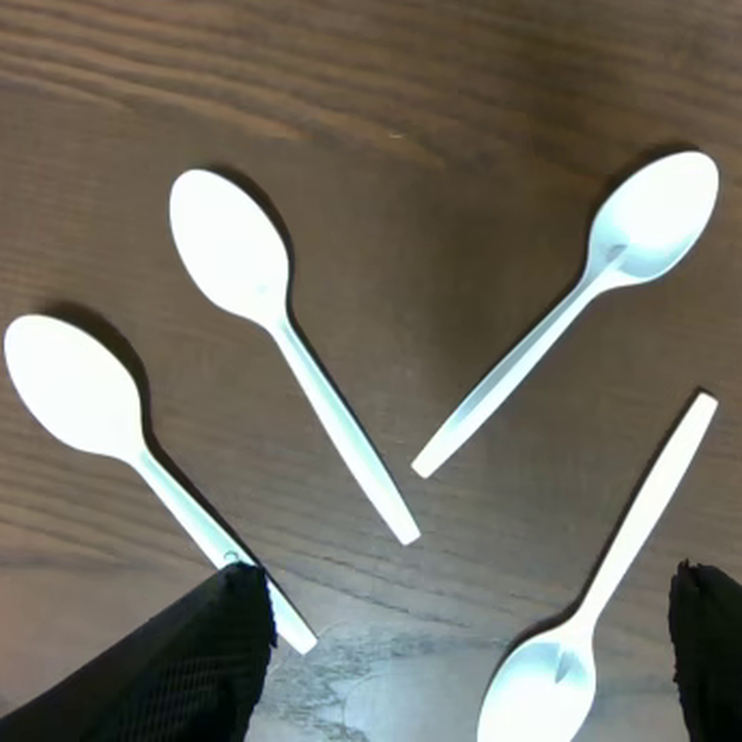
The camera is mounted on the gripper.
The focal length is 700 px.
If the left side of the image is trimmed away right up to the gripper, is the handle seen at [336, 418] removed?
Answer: yes
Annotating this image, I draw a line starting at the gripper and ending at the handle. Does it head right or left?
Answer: left
